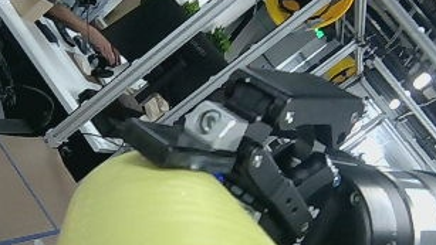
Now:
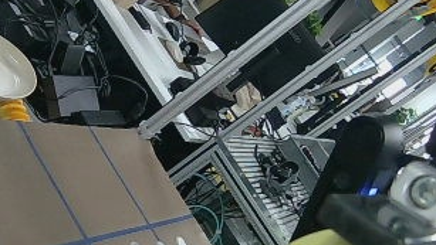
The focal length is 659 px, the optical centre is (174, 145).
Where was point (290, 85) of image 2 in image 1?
[195, 95]
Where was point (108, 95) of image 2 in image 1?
[14, 104]
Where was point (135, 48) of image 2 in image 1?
[42, 60]
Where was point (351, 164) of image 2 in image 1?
moved
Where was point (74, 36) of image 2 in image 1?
out of view
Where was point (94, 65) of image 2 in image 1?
out of view
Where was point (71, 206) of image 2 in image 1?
out of view
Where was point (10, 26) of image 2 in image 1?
out of view
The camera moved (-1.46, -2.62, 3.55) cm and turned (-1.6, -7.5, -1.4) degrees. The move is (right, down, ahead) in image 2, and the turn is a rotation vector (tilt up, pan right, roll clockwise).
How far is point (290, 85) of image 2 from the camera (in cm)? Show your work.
Match in image 1: (195, 95)
Lens distortion: small
With the camera's turn undone = (195, 95) rotated by (1.6, 7.5, 1.4) degrees = (284, 77)
Parallax in y = 77 - 85 = -8 px, too small to triangulate
Estimated depth ≈ 214.1 cm
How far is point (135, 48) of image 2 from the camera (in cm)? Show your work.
Match in image 1: (42, 60)
Lens distortion: small
With the camera's turn undone = (42, 60) rotated by (1.6, 7.5, 1.4) degrees = (132, 41)
Parallax in y = 41 - 48 = -7 px, too small to triangulate
Estimated depth ≈ 221.6 cm
